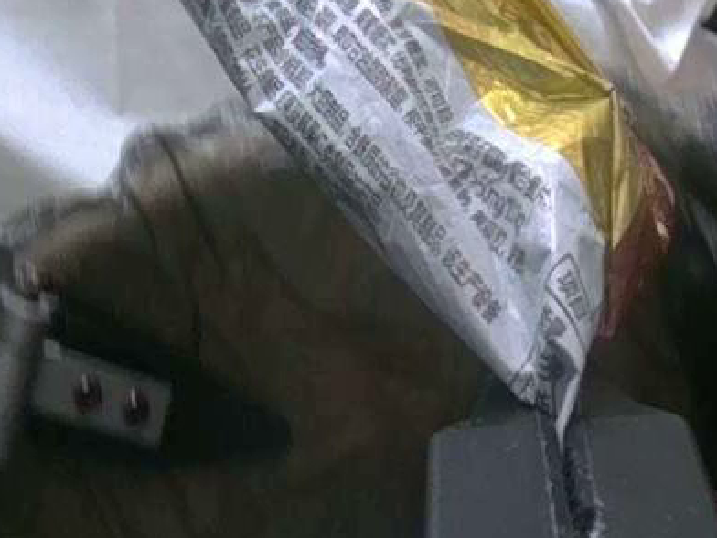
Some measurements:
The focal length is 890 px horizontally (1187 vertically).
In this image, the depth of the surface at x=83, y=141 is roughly 18.3 in.
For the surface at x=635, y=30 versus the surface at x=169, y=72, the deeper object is the surface at x=635, y=30.
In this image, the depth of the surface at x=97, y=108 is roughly 18.6 in.
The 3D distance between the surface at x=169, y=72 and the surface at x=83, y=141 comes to 2.3 in.
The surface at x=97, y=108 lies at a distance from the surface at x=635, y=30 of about 13.6 in.
